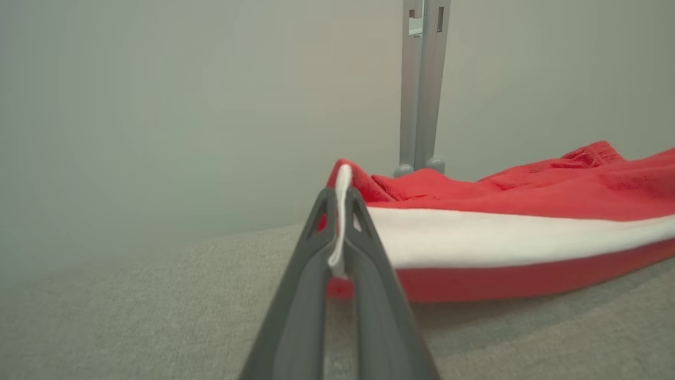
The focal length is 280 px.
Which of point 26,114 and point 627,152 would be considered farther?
point 627,152

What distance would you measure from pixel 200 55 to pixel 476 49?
42.1cm

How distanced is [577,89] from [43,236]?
1039 mm

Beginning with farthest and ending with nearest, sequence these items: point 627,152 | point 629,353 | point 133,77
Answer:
point 627,152 → point 133,77 → point 629,353

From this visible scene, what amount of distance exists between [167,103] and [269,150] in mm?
169

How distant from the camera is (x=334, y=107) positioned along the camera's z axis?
453 millimetres

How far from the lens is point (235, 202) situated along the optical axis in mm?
524

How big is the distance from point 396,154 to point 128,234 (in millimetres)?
536

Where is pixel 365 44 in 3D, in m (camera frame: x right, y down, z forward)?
(0.041, -0.216, 0.408)

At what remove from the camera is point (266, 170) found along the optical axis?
1.632 ft

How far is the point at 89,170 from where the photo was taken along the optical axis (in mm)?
449

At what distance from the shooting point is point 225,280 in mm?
214

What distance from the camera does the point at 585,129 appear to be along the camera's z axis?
21.65 inches

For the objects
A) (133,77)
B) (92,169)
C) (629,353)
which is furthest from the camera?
(92,169)

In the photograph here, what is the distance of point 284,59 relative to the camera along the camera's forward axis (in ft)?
1.317

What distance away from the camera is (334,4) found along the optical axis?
14.67 inches

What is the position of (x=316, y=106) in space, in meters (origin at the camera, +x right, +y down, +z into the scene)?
(-0.033, -0.135, 0.448)

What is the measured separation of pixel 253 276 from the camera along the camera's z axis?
0.214 metres

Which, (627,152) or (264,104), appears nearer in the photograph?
(264,104)

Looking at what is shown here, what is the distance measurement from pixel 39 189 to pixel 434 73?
2.300 feet

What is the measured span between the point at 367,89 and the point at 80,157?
0.481m

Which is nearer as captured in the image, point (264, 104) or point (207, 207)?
point (264, 104)

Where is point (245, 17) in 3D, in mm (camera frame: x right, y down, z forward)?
(-124, -234, 365)
